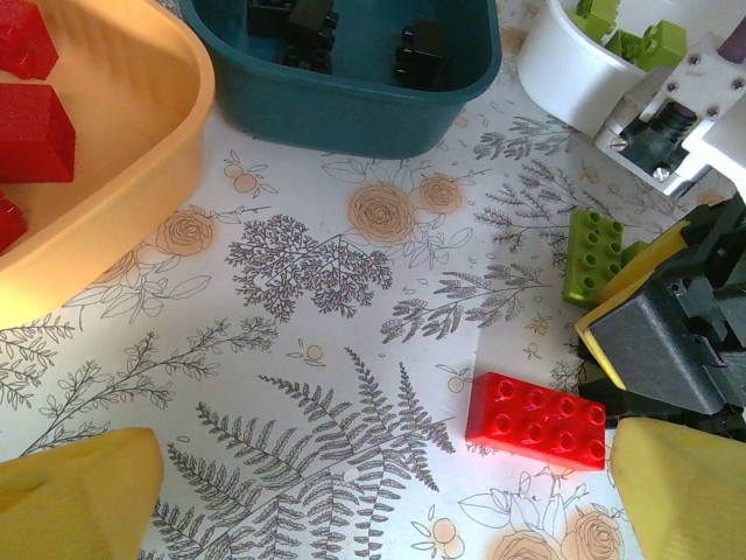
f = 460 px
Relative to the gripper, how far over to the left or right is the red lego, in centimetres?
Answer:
Right 7.4cm.
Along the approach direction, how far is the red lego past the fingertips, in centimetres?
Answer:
Roughly 9.3cm.
